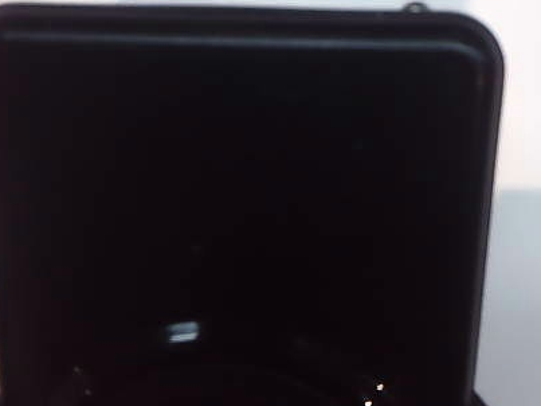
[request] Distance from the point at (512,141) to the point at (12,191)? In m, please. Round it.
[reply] 0.10 m
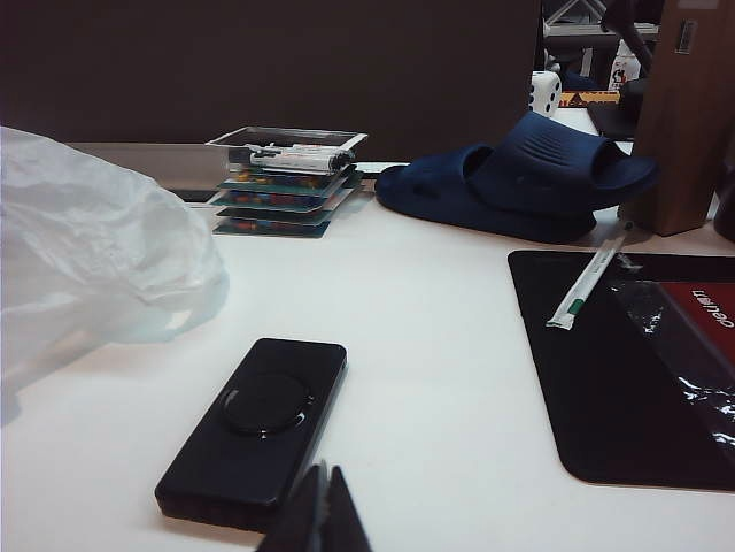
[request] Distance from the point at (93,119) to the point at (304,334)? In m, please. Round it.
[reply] 0.59 m
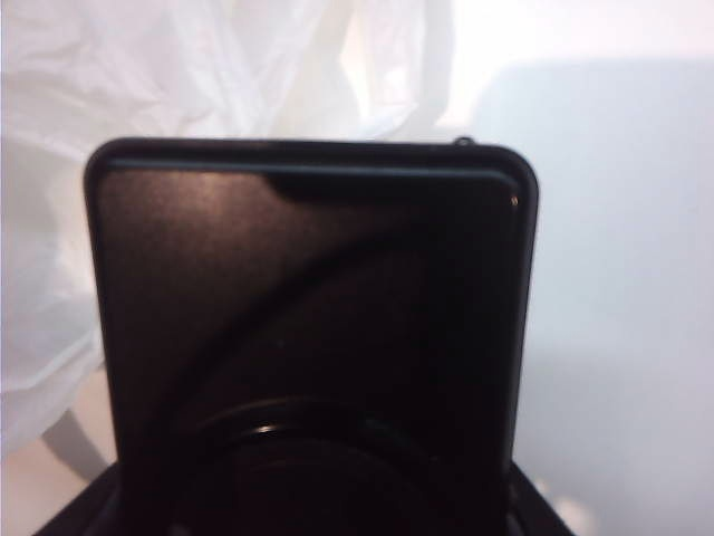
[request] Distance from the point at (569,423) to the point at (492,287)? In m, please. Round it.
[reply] 0.13 m
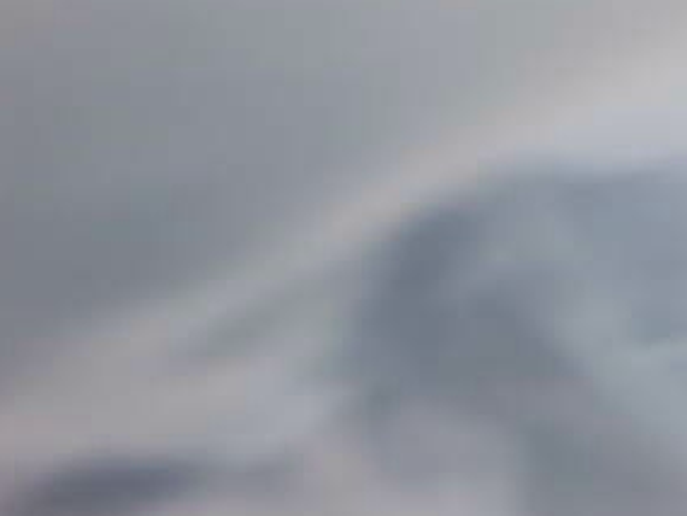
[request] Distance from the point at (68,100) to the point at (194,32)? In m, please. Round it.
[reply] 0.03 m
